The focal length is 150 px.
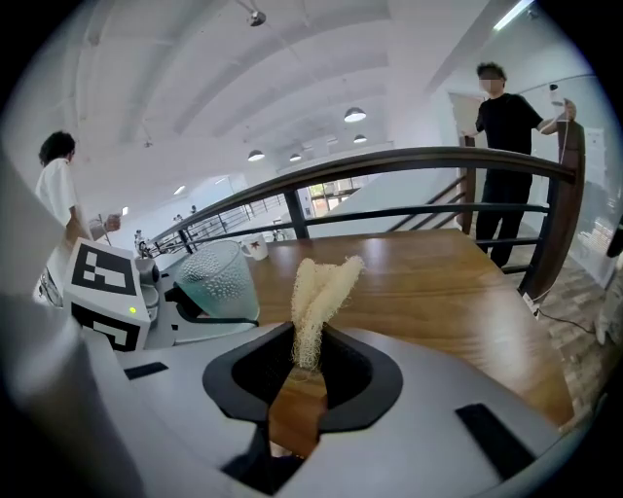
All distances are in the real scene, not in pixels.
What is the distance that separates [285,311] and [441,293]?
1.061ft

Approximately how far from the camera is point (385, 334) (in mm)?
201

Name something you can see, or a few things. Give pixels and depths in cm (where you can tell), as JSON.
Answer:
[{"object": "cup", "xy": [219, 280], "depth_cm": 12.5}, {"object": "stringy scrubber", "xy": [317, 292]}, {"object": "table", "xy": [449, 282]}]

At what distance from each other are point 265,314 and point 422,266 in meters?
0.390

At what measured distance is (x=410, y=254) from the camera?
1.178 feet

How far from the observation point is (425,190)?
4.708ft

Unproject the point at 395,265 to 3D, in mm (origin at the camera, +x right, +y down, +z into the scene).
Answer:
(223, 40, 341)

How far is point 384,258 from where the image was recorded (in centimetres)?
38.0

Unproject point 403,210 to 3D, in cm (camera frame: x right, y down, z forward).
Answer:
(38.9, -15.8, 52.9)

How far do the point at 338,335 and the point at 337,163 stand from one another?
0.579m

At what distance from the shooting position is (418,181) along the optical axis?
56.68 inches

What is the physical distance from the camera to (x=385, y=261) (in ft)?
1.201

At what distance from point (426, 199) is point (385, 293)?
1887 mm

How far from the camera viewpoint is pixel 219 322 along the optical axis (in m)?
0.129

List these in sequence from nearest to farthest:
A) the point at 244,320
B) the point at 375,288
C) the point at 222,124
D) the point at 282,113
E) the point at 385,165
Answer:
the point at 244,320 → the point at 375,288 → the point at 385,165 → the point at 222,124 → the point at 282,113

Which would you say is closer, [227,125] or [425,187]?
[425,187]

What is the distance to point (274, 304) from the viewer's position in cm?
32.8

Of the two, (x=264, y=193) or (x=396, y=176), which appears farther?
(x=396, y=176)
